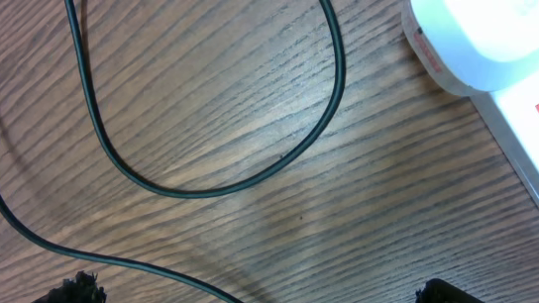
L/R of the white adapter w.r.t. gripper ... Right.
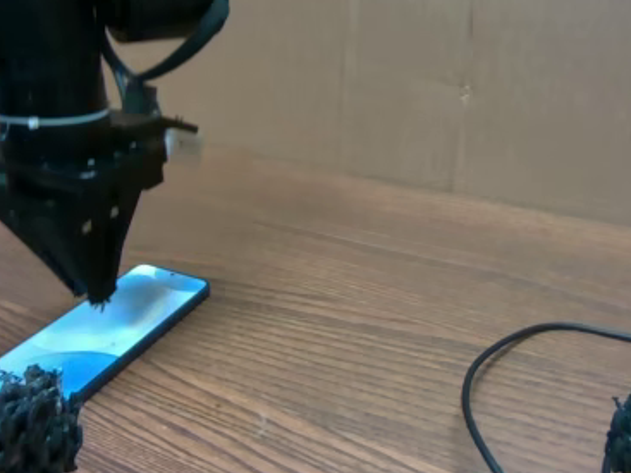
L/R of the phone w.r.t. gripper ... Left.
